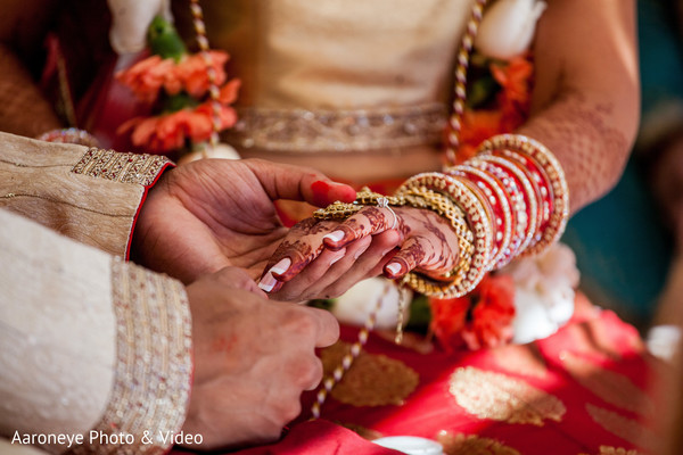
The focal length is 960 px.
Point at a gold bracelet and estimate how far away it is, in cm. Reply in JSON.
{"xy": [545, 176], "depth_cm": 61.2}
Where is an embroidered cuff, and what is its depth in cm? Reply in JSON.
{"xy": [122, 166], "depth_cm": 52.5}
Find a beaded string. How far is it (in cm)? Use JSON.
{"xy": [347, 358], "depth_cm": 61.4}
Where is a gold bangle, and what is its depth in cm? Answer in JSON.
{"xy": [474, 224], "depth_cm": 56.3}
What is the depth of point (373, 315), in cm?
64.3
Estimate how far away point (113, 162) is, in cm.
52.6
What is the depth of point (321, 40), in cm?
67.2
